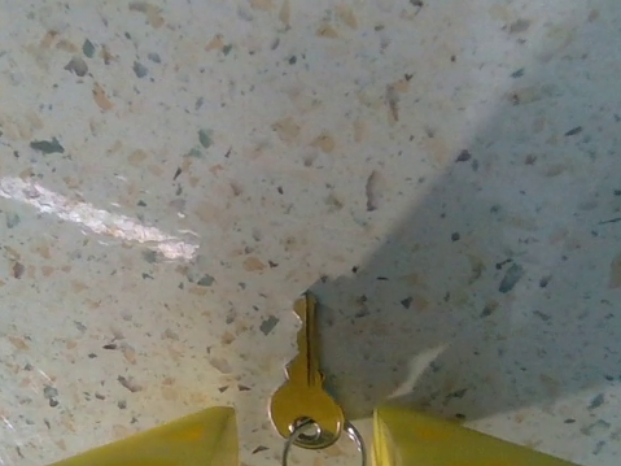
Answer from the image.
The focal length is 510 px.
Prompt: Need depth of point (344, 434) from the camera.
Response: 9.6 cm.

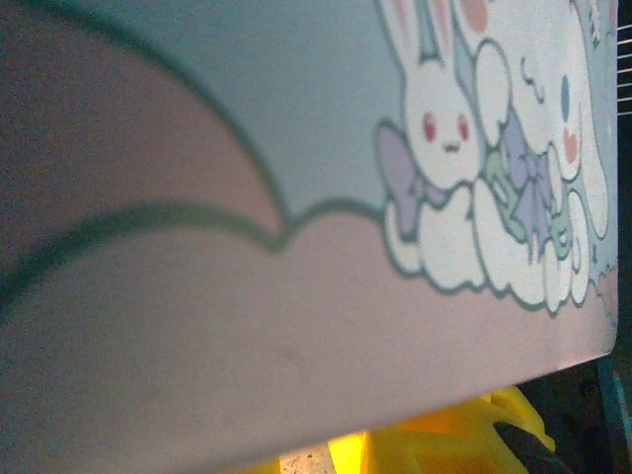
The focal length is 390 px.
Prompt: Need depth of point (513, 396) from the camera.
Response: 11.5 cm.

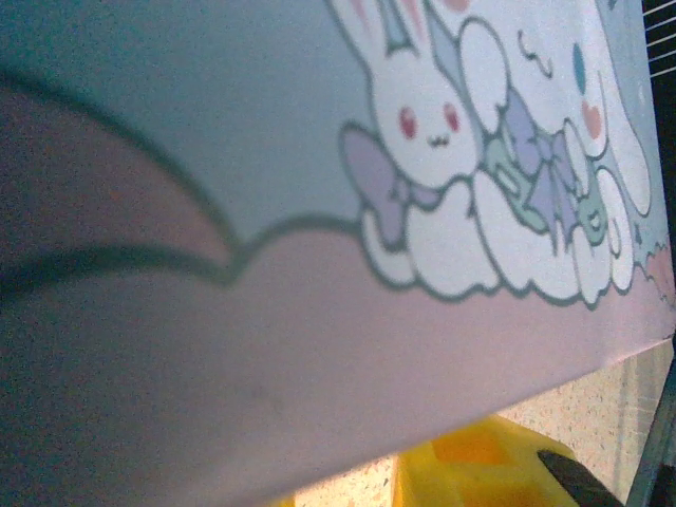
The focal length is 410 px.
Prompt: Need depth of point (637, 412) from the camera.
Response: 34.6 cm.

